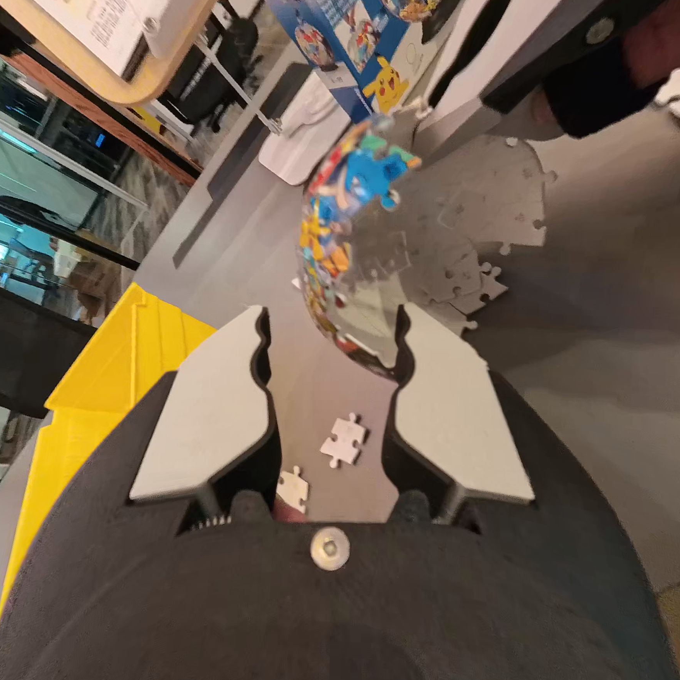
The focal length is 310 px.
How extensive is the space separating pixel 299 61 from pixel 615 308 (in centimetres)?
57.9

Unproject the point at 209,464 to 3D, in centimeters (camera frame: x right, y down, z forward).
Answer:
(-2.8, 2.6, 6.5)

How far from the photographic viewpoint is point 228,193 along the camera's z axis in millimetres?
493

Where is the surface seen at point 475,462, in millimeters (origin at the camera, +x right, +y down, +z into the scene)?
(28, 26, 67)

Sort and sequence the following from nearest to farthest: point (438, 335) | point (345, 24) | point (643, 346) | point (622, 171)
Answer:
1. point (438, 335)
2. point (643, 346)
3. point (622, 171)
4. point (345, 24)

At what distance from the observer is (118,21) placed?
0.264 metres

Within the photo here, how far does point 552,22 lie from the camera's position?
91mm

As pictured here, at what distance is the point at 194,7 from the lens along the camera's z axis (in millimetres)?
258

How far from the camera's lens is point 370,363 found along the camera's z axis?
0.434ft

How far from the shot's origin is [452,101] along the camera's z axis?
0.131 metres

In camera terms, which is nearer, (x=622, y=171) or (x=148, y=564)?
(x=148, y=564)

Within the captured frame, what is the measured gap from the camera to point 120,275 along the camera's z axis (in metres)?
3.419

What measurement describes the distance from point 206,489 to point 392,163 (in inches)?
4.01

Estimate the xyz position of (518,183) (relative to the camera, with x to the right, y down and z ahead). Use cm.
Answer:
(9.0, -8.0, 15.8)

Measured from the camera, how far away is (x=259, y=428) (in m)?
0.073

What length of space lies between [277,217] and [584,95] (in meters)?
0.321

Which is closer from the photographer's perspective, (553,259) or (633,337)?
(633,337)

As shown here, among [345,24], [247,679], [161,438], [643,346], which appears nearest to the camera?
[247,679]

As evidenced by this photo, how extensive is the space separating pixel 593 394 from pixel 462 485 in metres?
0.130

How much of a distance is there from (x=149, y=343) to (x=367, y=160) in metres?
0.252

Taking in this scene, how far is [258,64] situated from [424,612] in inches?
132.77

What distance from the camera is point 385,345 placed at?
13.0 cm

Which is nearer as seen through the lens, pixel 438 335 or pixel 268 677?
pixel 268 677
